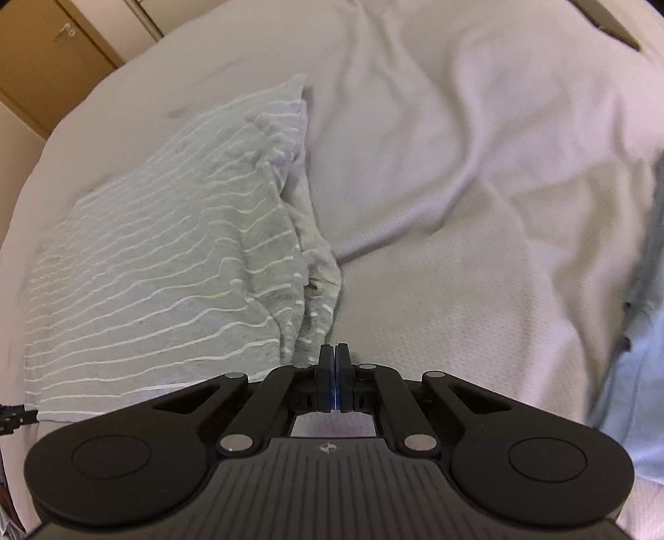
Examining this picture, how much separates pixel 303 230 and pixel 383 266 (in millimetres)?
69

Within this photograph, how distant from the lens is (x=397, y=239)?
0.655 feet

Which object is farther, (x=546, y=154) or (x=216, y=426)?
(x=546, y=154)

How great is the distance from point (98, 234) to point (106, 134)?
0.318 m

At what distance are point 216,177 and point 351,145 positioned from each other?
5.23 inches

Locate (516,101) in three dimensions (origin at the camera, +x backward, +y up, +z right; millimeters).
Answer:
(-189, 150, 153)

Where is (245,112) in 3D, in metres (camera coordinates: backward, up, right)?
(-0.294, 0.188, -0.094)

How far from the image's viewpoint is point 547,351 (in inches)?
5.22

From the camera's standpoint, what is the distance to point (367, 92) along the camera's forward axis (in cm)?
24.9

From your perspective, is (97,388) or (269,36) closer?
(97,388)

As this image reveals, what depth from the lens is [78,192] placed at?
15.59 inches

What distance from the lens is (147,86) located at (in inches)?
18.98

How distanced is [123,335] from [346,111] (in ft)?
0.949

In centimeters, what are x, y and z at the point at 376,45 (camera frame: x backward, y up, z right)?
(-27.1, 26.9, 5.1)

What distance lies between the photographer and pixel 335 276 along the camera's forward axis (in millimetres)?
198

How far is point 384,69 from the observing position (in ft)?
0.828

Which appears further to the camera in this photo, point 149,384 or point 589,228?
point 149,384

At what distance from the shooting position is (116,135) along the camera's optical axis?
0.423 metres

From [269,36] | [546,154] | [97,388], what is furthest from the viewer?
[269,36]

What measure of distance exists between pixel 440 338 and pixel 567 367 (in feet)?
0.251

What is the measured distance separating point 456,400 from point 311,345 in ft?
0.377

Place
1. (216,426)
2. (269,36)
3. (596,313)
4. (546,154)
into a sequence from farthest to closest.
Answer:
1. (269,36)
2. (546,154)
3. (596,313)
4. (216,426)

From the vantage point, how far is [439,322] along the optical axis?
0.158 m
